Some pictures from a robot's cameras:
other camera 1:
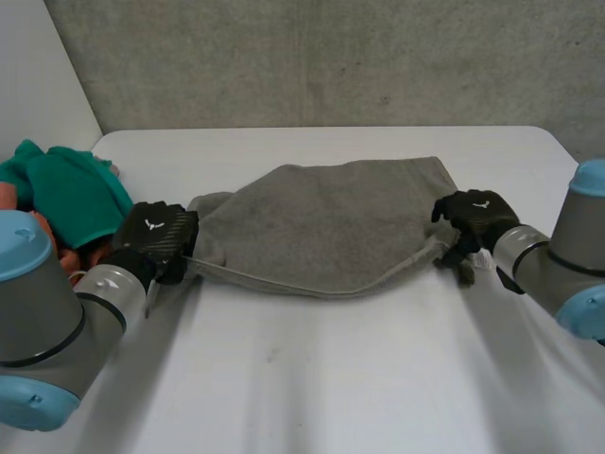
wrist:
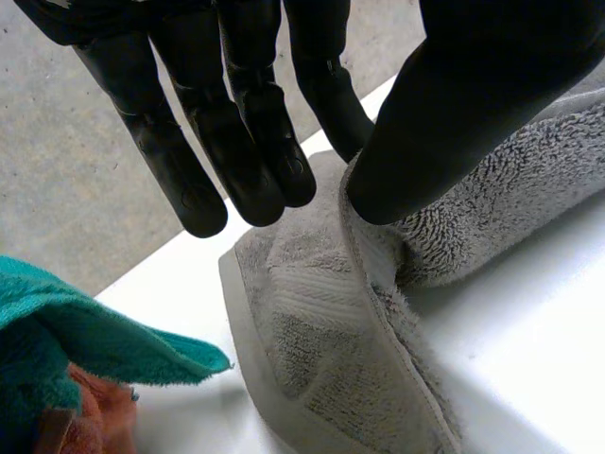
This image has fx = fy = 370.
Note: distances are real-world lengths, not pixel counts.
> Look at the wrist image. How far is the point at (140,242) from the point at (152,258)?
about 0.04 m
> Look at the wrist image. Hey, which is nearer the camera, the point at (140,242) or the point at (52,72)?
the point at (52,72)
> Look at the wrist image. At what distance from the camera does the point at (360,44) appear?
about 0.74 m
